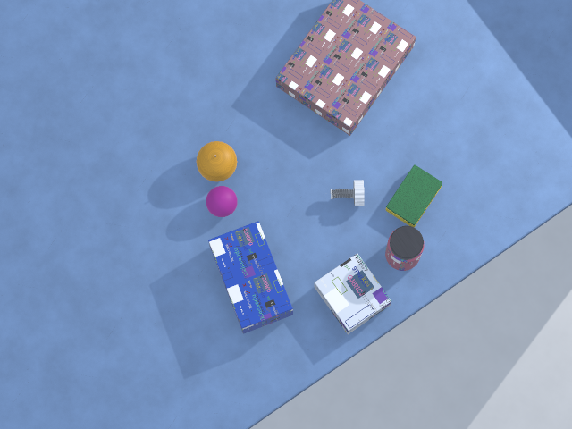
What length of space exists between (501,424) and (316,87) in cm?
96.6

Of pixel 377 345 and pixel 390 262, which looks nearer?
pixel 390 262

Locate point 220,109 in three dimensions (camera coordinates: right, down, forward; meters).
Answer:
(-0.121, -0.193, 2.878)

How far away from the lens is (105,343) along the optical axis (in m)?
2.784

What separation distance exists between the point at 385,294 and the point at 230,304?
0.915 ft

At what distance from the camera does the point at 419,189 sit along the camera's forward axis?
2814 millimetres

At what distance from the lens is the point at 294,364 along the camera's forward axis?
109.21 inches

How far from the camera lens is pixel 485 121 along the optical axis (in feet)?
9.418

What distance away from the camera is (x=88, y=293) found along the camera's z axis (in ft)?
9.199

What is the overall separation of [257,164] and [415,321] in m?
0.738

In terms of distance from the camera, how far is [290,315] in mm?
2784

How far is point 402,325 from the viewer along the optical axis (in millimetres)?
3425

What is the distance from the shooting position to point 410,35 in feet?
9.349

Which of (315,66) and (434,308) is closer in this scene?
(315,66)

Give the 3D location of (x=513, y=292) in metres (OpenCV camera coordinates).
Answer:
(0.499, 0.172, 3.440)

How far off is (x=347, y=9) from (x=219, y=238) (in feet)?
1.594

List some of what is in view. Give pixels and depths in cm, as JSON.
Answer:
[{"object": "sponge", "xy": [414, 196], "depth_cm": 281.1}, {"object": "box", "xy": [352, 293], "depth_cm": 275.5}]
